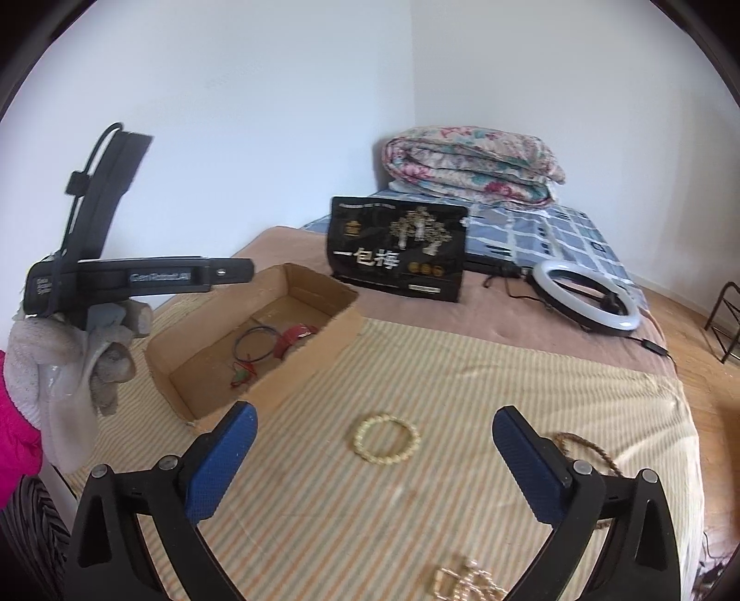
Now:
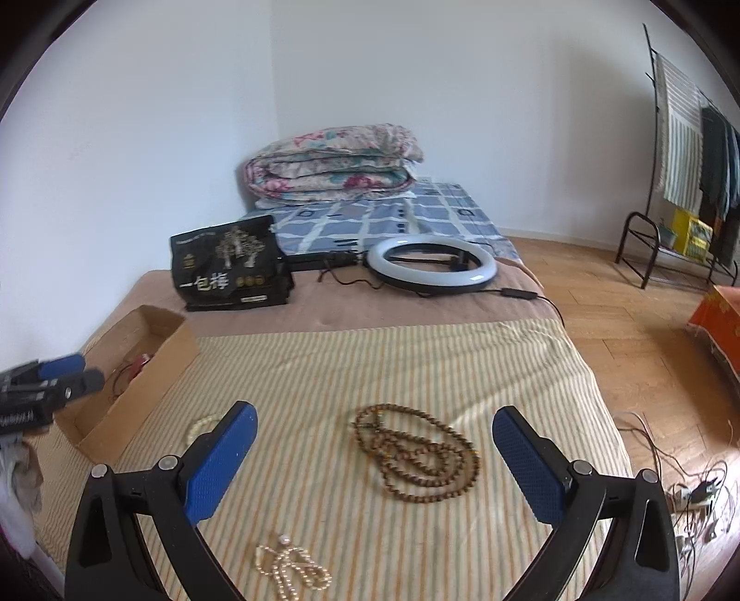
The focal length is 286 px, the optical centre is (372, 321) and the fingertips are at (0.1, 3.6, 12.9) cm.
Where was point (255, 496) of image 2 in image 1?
[442, 515]
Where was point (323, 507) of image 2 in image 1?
[510, 530]
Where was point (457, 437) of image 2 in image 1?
[618, 474]
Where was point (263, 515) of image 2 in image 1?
[449, 535]
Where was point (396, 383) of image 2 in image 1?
[576, 415]
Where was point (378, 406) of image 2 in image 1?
[563, 434]
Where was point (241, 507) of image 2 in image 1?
[422, 527]
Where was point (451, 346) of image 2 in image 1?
[612, 387]
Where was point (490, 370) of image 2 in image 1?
[639, 417]
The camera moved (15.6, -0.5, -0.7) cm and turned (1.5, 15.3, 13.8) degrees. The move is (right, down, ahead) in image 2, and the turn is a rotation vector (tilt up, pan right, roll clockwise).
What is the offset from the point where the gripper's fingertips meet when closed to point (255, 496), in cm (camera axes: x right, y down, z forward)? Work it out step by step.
Match in image 1: (442, 515)
Lens distortion: too large to triangulate
Estimated depth ≈ 21.6 cm
Right of the camera ≈ -11.0 cm
Down from the camera ≈ 16.6 cm
From the fingertips = (right, down, depth) - fingertips = (-11.0, 16.6, 21.6) - (0.1, 3.6, 12.9) = (-11.1, 13.0, 8.7) cm
Would the fingertips close on that exact spot? no
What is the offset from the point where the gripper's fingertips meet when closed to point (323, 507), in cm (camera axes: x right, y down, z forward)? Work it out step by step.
Match in image 1: (510, 530)
Lens distortion: too large to triangulate
Estimated depth ≈ 21.2 cm
Right of the camera ≈ -4.3 cm
Down from the camera ≈ 16.6 cm
From the fingertips = (right, down, depth) - fingertips = (-4.3, 16.6, 21.2) - (0.1, 3.6, 12.9) = (-4.4, 13.0, 8.3) cm
Would the fingertips close on that exact spot? no
